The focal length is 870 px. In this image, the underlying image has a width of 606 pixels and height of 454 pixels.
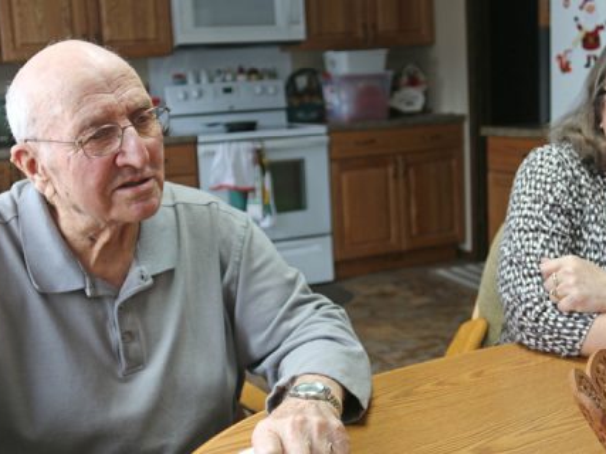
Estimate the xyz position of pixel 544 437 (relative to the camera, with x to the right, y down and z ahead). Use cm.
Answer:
(30, 26, 108)

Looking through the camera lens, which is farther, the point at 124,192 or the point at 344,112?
the point at 344,112

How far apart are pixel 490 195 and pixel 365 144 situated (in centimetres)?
72

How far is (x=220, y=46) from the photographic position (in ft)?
15.6

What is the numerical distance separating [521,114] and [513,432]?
13.1 ft

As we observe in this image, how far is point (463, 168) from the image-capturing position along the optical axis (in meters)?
4.95

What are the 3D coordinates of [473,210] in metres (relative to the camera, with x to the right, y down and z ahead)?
(0.98, -0.09, 4.95)

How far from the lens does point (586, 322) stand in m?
1.36

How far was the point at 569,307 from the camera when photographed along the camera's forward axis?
1375mm

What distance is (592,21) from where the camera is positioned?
3508 millimetres

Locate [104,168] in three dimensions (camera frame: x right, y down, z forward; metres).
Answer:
(-0.27, -0.08, 1.21)

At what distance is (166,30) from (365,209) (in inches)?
54.7

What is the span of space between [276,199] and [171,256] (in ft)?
10.2

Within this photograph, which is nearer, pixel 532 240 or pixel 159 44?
pixel 532 240

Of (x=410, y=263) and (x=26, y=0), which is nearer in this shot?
(x=26, y=0)

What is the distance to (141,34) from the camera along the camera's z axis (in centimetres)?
437

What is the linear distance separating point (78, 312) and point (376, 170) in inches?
138

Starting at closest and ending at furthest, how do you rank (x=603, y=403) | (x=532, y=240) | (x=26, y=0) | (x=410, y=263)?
1. (x=603, y=403)
2. (x=532, y=240)
3. (x=26, y=0)
4. (x=410, y=263)

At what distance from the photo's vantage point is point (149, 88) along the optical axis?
4.70 metres

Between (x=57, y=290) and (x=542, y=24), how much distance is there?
323cm

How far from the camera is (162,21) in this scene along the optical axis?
441 cm

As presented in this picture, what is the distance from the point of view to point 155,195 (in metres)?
1.24

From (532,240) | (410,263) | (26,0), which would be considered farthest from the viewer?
(410,263)
